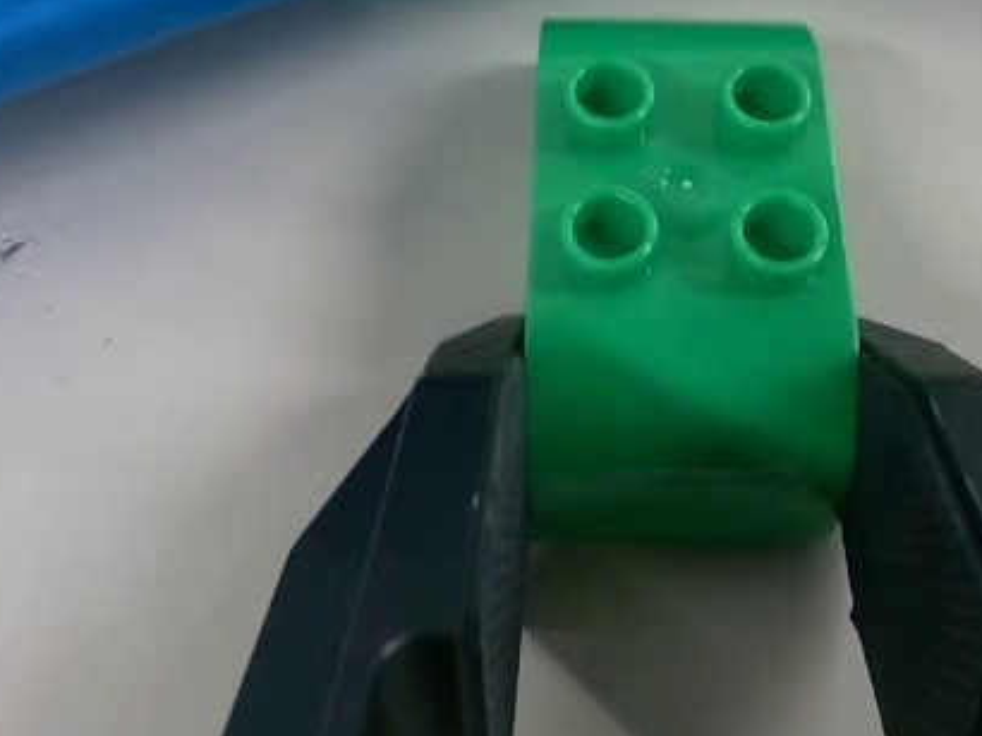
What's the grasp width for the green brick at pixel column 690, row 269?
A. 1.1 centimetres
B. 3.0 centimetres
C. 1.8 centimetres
B
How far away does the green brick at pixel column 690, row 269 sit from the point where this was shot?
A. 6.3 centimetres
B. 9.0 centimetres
B
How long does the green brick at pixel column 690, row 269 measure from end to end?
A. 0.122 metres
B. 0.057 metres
B
